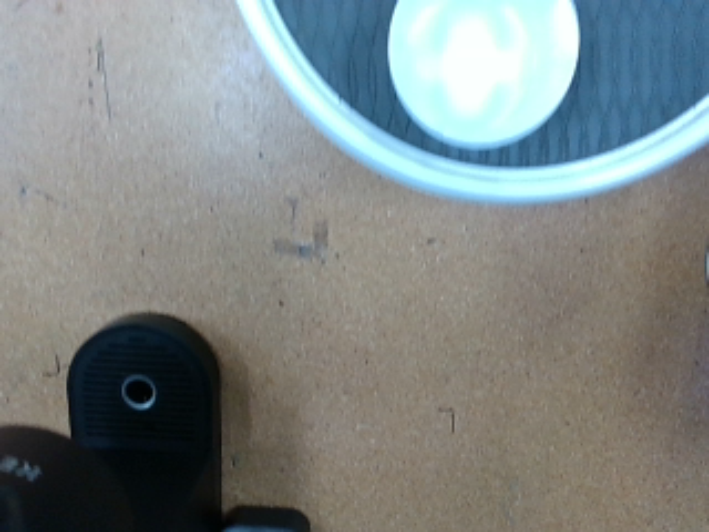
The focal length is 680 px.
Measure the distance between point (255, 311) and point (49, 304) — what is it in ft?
0.568

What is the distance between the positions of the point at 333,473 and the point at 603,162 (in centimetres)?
37.6

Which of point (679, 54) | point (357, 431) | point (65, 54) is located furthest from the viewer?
point (357, 431)

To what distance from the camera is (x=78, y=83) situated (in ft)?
1.726

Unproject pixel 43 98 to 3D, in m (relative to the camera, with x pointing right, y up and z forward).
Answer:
(-0.251, 0.129, 0.530)

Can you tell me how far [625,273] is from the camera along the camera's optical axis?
542mm

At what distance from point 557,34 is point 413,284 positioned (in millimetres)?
306

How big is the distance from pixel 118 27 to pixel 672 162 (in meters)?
0.403

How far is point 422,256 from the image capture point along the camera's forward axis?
547 mm

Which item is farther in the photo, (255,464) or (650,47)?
(255,464)

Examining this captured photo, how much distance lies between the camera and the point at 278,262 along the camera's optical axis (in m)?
0.553

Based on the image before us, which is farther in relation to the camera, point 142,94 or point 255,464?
point 255,464

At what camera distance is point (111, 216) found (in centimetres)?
55.0

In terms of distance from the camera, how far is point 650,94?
0.340 meters

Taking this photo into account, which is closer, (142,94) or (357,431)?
(142,94)

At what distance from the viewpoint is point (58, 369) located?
58.6 centimetres

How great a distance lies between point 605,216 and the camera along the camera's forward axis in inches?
20.95

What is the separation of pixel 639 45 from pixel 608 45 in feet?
0.048

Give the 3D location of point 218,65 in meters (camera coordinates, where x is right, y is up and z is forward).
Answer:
(-0.112, 0.152, 0.518)

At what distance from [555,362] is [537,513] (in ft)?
0.462

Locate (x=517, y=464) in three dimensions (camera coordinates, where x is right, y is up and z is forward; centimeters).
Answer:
(13.0, -17.2, 58.6)

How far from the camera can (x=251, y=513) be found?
1.964 feet

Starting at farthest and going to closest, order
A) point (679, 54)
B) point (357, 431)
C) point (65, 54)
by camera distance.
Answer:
1. point (357, 431)
2. point (65, 54)
3. point (679, 54)
